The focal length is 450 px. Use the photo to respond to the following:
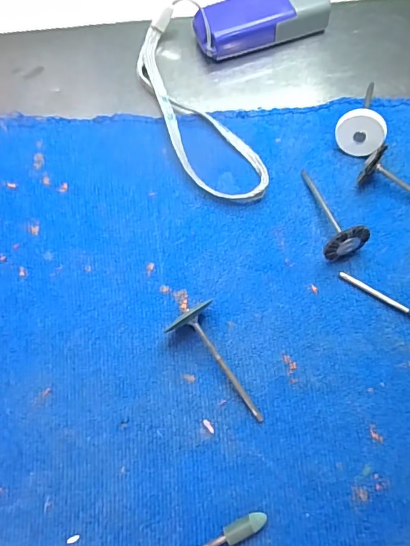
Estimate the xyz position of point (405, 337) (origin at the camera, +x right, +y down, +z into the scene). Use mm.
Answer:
(76, 25, 167)

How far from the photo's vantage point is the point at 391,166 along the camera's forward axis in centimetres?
19.3

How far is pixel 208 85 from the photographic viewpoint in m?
0.214

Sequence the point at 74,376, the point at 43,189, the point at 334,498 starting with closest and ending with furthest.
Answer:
1. the point at 334,498
2. the point at 74,376
3. the point at 43,189

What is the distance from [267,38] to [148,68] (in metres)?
0.056

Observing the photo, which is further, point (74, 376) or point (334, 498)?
point (74, 376)

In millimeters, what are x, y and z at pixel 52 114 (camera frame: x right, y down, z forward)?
(-68, -70, 211)

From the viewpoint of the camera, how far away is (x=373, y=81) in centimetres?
20.9

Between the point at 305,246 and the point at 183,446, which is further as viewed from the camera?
the point at 305,246

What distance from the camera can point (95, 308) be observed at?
0.179 meters

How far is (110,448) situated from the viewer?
0.528ft

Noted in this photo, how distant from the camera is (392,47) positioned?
21.8 centimetres

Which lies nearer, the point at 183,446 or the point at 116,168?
the point at 183,446

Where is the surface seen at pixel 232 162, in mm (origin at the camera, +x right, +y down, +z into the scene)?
(12, -47, 196)

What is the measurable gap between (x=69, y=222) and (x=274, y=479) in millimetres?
128

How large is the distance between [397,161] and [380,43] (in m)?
0.067

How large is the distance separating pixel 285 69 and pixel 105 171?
0.098 metres

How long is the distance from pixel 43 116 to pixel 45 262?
0.071 metres

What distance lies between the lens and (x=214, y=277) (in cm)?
18.0

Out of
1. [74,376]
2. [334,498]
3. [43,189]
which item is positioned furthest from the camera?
[43,189]

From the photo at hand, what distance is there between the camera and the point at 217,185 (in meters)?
0.193

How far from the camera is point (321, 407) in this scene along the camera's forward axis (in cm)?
16.0

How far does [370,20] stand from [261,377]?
18.3cm
